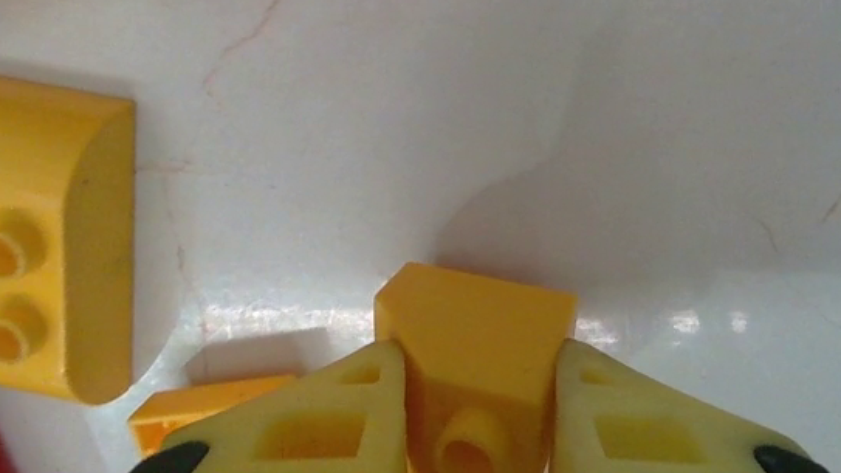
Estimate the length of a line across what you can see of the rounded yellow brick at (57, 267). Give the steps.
Real span: about 5.7 cm
Endpoints: (57, 87), (57, 397)
Span in pixels = 397 - 87 = 310 px
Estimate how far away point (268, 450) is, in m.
0.07
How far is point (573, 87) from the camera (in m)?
0.10
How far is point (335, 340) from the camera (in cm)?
12.2
